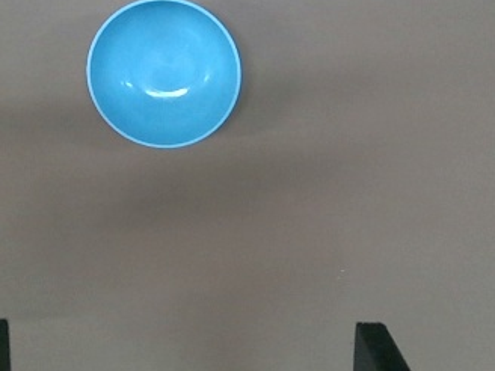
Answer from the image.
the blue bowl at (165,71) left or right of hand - Left.
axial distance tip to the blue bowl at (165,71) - 393 millimeters.
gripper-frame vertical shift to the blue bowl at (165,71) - 67 millimeters up.
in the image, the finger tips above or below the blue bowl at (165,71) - Below.
